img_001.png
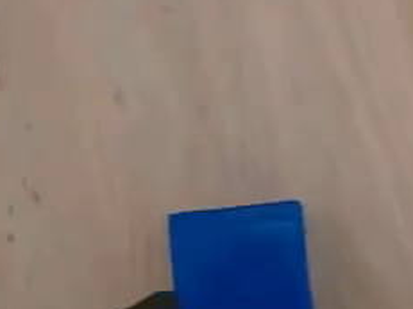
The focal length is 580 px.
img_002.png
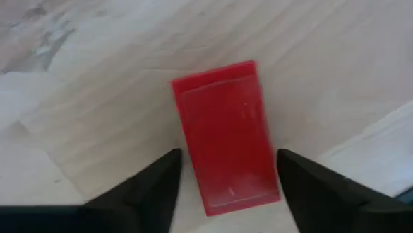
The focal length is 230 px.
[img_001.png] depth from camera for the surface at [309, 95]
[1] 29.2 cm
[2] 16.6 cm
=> [2] 16.6 cm
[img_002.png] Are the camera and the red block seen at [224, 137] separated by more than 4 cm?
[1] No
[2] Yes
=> [2] Yes
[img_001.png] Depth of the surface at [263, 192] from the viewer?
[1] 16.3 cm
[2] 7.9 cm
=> [1] 16.3 cm
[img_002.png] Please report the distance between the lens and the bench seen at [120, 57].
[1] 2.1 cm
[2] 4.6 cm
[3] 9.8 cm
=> [3] 9.8 cm
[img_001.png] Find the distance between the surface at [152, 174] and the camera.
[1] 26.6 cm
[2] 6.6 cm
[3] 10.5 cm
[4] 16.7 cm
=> [4] 16.7 cm
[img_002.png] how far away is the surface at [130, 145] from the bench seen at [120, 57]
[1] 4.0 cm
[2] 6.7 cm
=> [1] 4.0 cm
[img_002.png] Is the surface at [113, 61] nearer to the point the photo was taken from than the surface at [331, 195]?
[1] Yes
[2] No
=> [2] No
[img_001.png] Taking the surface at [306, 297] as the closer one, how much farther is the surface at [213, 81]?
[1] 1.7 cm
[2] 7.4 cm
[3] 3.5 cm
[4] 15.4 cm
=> [3] 3.5 cm
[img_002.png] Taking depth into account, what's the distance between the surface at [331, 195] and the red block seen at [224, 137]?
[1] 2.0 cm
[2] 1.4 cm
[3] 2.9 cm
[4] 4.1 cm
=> [4] 4.1 cm
